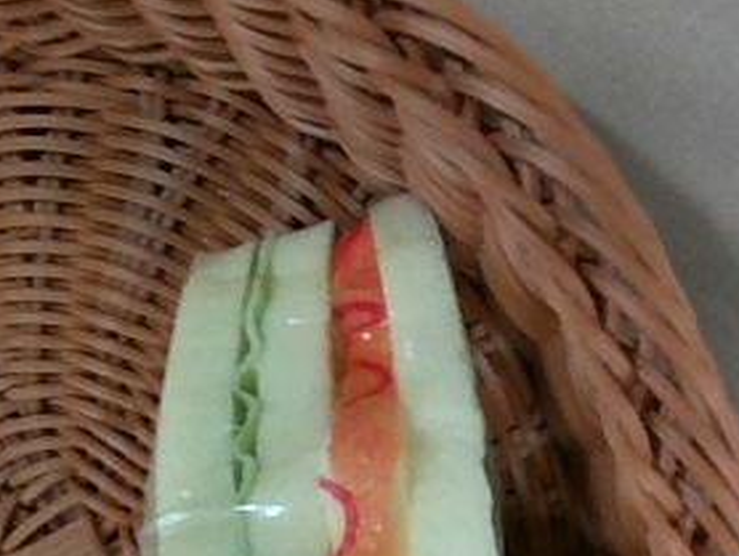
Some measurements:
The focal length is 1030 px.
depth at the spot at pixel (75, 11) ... 199 millimeters.
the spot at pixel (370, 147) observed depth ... 174 millimeters.
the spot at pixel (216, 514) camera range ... 144 millimeters.
